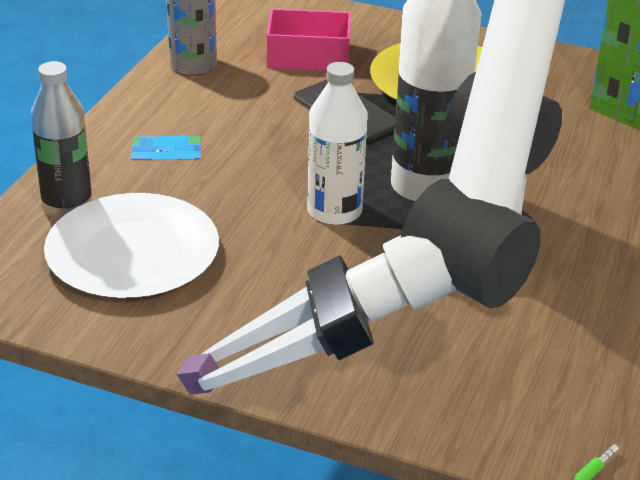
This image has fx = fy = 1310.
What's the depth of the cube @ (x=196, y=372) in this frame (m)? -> 1.16 metres, roughly.
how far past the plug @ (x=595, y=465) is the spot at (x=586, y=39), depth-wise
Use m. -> Roughly 2.06 metres.
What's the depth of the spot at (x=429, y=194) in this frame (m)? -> About 1.14 metres.
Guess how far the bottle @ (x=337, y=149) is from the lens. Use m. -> The camera is 1.47 metres from the bottle @ (x=337, y=149).
